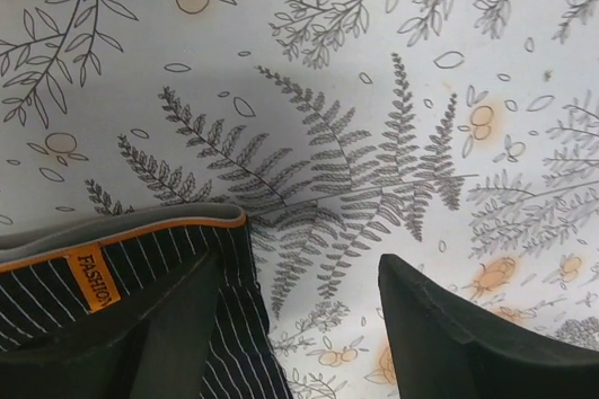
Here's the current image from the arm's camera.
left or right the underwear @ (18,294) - Left
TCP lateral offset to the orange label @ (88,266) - 0.065 m left
